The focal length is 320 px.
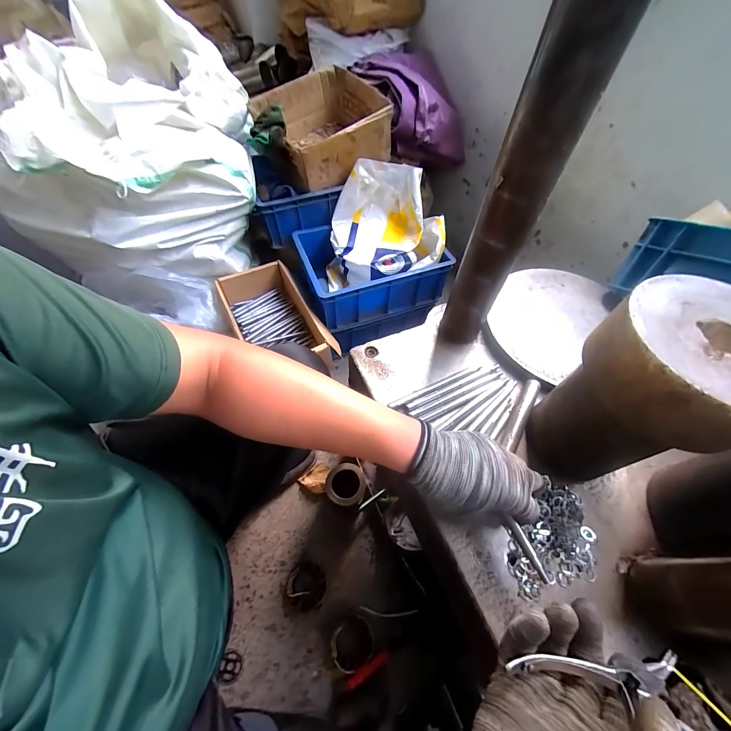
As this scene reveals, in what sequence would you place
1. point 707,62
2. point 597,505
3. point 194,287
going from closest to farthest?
point 597,505 → point 707,62 → point 194,287

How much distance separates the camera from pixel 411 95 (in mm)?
881

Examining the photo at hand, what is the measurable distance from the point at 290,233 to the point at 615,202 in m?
0.845

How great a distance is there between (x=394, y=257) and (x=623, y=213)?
56.1 centimetres

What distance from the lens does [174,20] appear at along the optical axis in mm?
735

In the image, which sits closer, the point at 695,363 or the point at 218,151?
the point at 695,363

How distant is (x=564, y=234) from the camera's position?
897mm

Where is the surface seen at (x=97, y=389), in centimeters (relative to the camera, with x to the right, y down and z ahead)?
(-21.3, 1.9, 25.1)

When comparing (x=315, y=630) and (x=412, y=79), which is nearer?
(x=315, y=630)

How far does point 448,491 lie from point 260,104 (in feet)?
3.606

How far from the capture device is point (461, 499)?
1.031 ft

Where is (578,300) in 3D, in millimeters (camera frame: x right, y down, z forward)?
(368, -113, 546)

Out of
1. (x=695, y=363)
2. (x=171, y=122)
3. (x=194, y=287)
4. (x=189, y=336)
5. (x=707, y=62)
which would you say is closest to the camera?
(x=695, y=363)

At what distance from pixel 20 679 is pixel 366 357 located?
1.380 ft

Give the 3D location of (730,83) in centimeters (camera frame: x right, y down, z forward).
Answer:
(62.7, -48.4, 54.3)

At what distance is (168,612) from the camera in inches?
11.12

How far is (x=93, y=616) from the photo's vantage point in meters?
0.243

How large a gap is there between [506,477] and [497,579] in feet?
0.409

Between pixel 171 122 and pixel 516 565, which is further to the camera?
pixel 171 122

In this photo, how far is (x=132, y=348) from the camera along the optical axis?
0.268 metres

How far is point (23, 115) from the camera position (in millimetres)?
559

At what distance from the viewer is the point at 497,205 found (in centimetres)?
33.9

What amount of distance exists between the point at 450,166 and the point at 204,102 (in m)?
0.787
